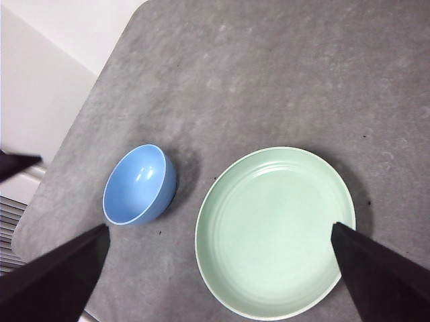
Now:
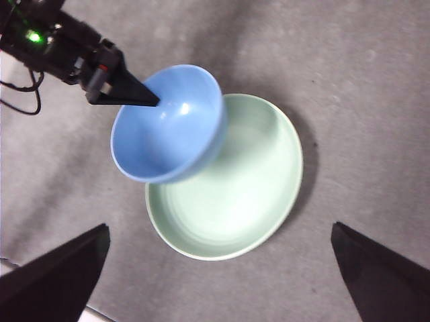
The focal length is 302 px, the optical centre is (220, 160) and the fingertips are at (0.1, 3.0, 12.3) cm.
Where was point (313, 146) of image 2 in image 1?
[367, 204]
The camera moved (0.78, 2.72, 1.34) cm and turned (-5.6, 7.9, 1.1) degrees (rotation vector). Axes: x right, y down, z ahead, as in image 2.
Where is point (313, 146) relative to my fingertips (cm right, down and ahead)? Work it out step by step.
In image 1: (367, 204)
Lens distortion: small
Corrected for the turn = (367, 204) rotated by (5.6, -7.9, -1.1) degrees = (318, 170)
Parallax in y = 170 - 146 = 24 px
Pixels from centre = 170 - 160 = 10 px
Depth = (focal length × move down - pixels from centre × move ahead) / parallax = (302 × 2.72 - 10 × 1.34) / 24 = (821.44 - 13.4) / 24 = 808.04 / 24 = 33.7 cm
Right of the camera = (x - centre x) × depth / focal length = (313 - 220) × 33.7 / 302 = 10.4 cm
Down from the camera = (y - centre y) × depth / focal length = (146 - 160) × 33.7 / 302 = -1.6 cm
Offset = (right, down, depth) - fingertips = (10.4, -1.6, 33.7) - (0.1, 3.0, 12.3) = (10.3, -4.6, 21.4) cm
Between the fingers? no
